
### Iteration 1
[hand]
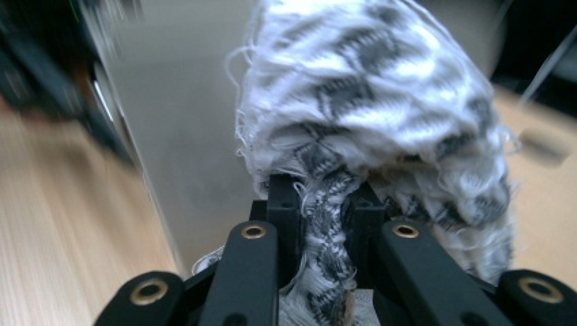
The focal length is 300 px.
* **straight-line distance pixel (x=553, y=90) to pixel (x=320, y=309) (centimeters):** 208
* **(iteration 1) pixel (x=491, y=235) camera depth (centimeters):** 9

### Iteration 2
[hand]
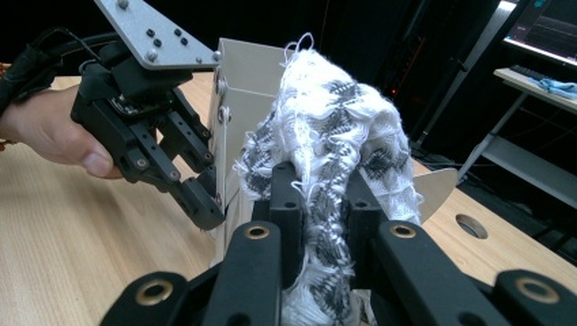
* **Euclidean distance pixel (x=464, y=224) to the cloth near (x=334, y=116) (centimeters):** 45
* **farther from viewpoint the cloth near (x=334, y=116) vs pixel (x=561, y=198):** pixel (x=561, y=198)
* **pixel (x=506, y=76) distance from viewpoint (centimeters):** 134
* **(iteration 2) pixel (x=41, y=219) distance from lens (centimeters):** 26
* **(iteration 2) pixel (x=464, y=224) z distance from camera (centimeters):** 45

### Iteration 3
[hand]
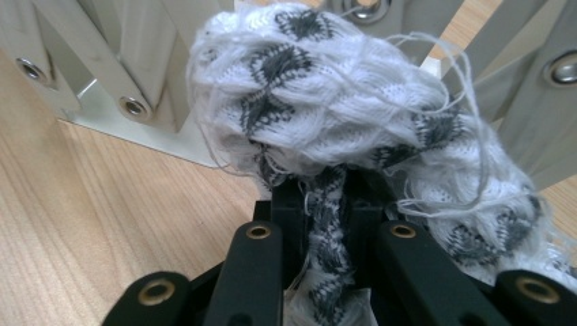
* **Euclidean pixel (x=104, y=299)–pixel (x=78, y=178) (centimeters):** 5
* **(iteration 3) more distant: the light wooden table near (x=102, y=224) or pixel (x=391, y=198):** light wooden table near (x=102, y=224)
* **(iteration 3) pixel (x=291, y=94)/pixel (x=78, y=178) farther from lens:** pixel (x=78, y=178)

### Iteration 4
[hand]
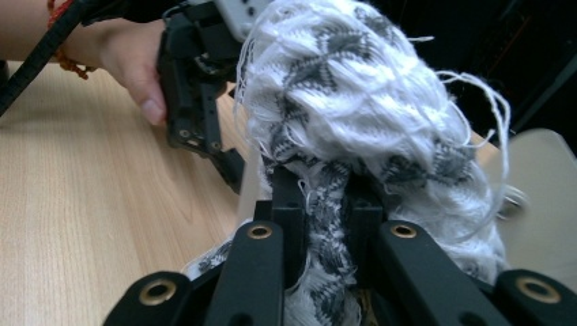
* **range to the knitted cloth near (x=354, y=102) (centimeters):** 8
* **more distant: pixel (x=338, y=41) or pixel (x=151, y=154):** pixel (x=151, y=154)
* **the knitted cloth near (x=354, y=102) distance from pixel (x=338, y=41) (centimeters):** 2
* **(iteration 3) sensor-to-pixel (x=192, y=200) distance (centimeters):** 13
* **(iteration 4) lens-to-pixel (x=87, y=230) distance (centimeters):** 21

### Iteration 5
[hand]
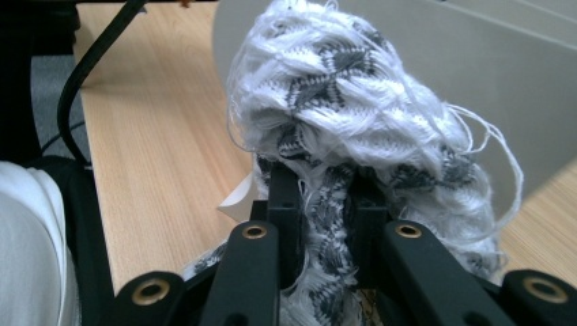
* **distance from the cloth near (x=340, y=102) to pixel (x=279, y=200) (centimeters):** 3
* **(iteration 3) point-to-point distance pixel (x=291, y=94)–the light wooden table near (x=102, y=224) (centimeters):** 10
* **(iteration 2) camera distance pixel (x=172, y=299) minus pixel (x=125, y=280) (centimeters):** -19

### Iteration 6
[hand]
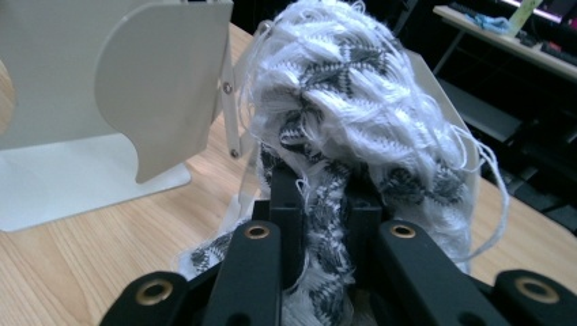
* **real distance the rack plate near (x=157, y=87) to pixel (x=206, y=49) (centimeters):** 4
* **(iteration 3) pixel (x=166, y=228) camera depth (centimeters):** 12
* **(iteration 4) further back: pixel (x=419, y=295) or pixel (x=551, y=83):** pixel (x=551, y=83)
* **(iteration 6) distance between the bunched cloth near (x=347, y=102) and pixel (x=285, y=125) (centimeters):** 2
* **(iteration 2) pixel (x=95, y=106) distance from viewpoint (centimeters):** 21
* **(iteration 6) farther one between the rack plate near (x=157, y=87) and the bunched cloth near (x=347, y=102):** rack plate
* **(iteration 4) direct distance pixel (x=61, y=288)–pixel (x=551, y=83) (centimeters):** 213
